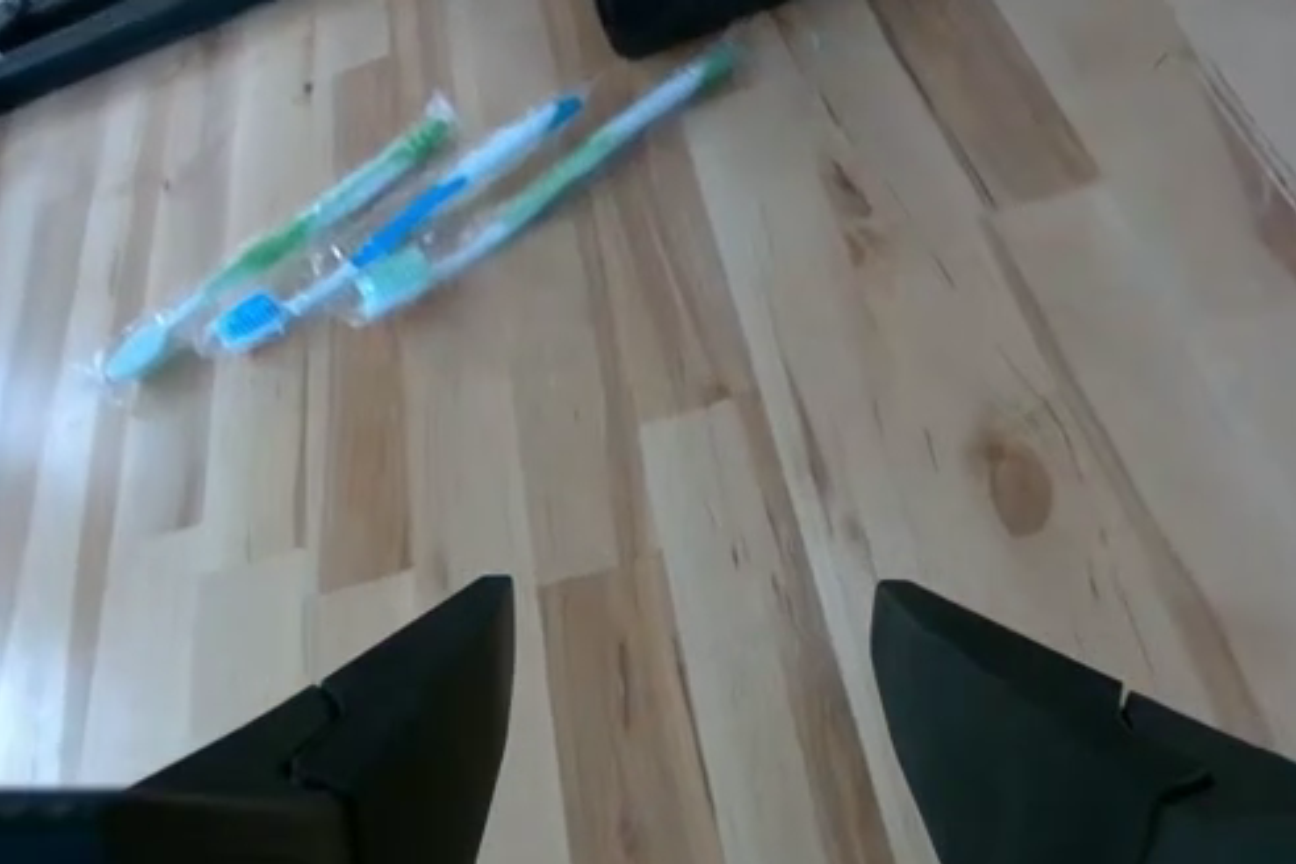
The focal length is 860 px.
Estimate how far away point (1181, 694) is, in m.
0.218
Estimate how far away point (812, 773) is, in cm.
23.5
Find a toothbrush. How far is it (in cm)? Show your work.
Pixel: (143, 346)
Edge pixels: (104, 379), (450, 112)
Size in pixels = √((450 - 104)² + (379 - 112)²) = 437 px
Actual size ≈ 19.4 cm
Distance from the camera = focal length · actual size / size in pixels = 860 · 19.4 / 437 = 38.2 cm
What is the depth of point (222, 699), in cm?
29.7
